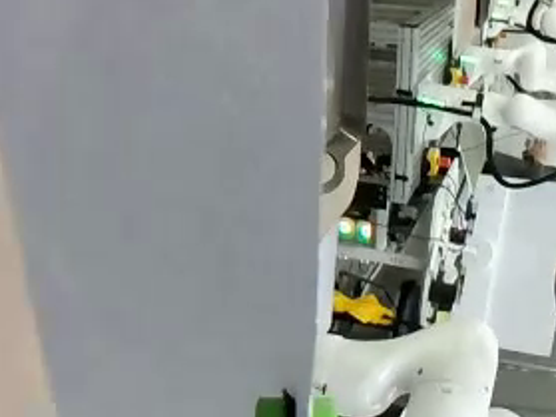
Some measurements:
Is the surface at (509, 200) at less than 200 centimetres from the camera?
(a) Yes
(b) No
(b) No
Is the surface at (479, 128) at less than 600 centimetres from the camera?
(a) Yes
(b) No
(a) Yes
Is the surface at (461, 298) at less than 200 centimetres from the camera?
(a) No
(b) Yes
(a) No
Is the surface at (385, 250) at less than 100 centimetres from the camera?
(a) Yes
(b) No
(b) No
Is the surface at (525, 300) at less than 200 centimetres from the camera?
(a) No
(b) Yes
(a) No
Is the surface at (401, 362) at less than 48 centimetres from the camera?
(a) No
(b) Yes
(a) No
